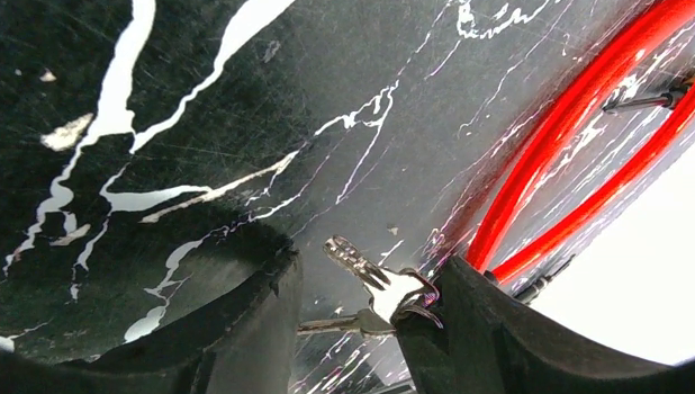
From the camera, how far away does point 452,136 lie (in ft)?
0.531

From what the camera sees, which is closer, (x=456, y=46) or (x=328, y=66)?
(x=328, y=66)

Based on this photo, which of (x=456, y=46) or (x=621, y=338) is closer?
(x=456, y=46)

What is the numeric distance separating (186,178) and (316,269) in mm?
76

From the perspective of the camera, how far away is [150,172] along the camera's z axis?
0.093 m

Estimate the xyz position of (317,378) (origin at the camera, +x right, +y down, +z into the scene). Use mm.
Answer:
(-16, 98, 262)

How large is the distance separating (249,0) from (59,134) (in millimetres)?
36

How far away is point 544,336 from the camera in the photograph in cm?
8.1

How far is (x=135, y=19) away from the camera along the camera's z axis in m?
0.072

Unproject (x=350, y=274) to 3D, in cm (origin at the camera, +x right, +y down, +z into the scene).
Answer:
(0.1, 3.0, 18.8)

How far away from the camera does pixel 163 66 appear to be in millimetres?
80

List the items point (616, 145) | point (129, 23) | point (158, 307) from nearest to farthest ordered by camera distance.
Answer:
point (129, 23)
point (158, 307)
point (616, 145)

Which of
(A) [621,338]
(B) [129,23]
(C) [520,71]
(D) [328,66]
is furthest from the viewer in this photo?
(A) [621,338]

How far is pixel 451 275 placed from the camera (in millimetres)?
126

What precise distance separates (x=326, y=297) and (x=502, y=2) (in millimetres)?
122

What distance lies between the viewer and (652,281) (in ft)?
2.201

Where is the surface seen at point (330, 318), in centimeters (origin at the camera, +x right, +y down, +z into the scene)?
(-0.7, 5.2, 20.9)

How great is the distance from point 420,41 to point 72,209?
0.081 meters

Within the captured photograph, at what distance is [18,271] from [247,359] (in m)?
0.044

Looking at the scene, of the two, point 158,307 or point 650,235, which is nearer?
point 158,307

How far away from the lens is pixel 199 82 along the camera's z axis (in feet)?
0.282

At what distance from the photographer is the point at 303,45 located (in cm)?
9.4

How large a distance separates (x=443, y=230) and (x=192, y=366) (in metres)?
0.169
